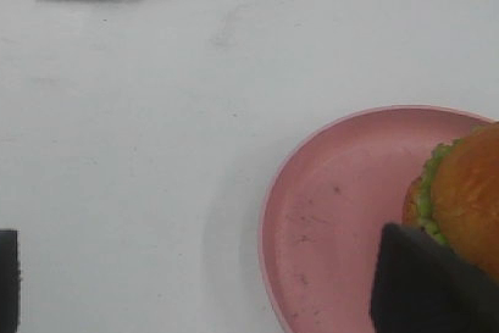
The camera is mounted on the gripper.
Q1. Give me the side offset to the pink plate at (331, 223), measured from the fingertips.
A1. Right: 90 millimeters

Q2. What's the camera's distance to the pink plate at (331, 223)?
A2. Roughly 386 millimeters

